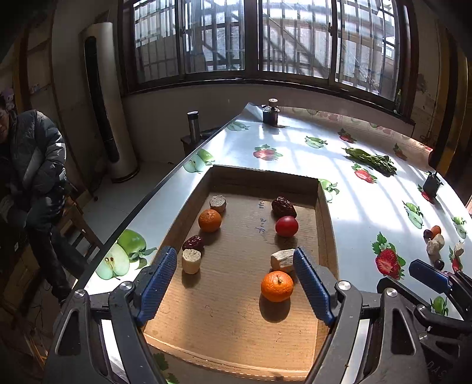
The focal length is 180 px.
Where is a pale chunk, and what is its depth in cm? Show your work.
Location: (191, 260)
Edge pixels: (181, 261), (201, 261)
Span in the image = 201 - 181 = 20 px
Real span ≈ 2.4 cm
Depth = focal length * real span / span in the image = 180 * 2.4 / 20 = 21.6 cm
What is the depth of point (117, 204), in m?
1.416
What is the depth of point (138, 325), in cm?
5.3
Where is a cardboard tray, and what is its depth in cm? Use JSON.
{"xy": [326, 224], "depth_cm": 23.5}
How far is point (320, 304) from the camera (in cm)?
6.7
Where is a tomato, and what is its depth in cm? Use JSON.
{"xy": [286, 226], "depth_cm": 23.7}
